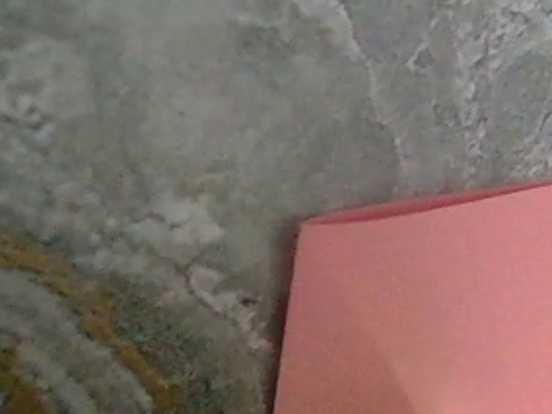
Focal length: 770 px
Measured in 3D, the distance from the point at (483,308) to the paper at (527,323) is 0.01m.
The point at (483,308) has a depth from the camera of 0.09m.
From where the picture was taken, the point at (203,300) is about 0.06m away.
The segment joining the point at (78,300) and the point at (207,243) has a length of 0.01m.
The paper at (527,323) is at a depth of 0.09m.
